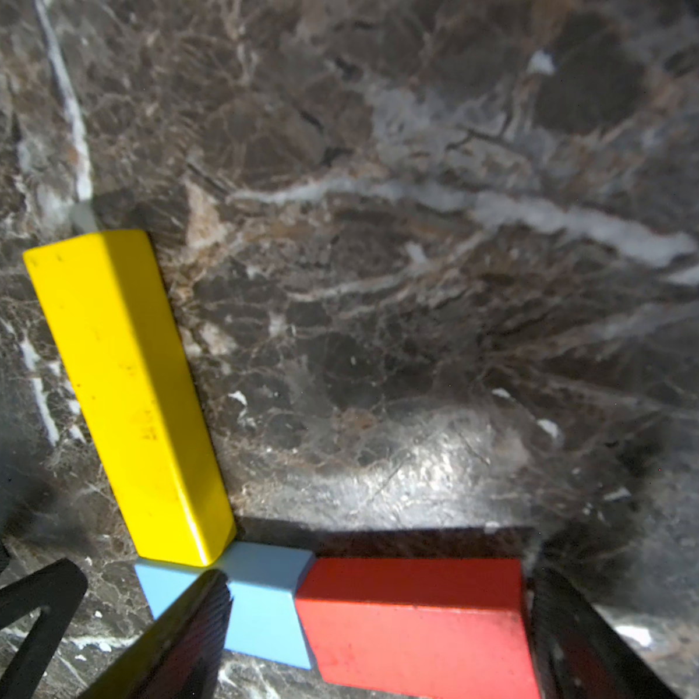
1. Could a parallel gripper set to 54 millimetres close around the long yellow block at x=97, y=278?
A) Yes
B) No
A)
2. how long is the long yellow block at x=97, y=278
A) 90 millimetres
B) 232 millimetres
C) 56 millimetres
D) 145 millimetres
A)
3. What is the distance between the camera and the short light blue block at x=264, y=571?
A) 170 millimetres
B) 114 millimetres
B)
4. how far between the short light blue block at x=264, y=571 and the red-orange block at x=411, y=627
A) 30 millimetres
B) 45 millimetres
B)
